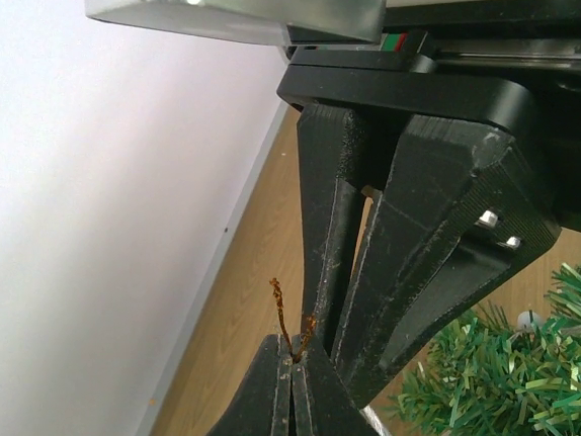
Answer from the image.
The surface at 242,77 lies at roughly 26.4 inches from the camera.
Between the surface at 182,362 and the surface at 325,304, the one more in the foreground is the surface at 325,304.
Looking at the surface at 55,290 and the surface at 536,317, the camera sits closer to the surface at 536,317.
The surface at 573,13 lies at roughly 2.7 inches from the camera.
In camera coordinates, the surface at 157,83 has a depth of 20.5 inches.
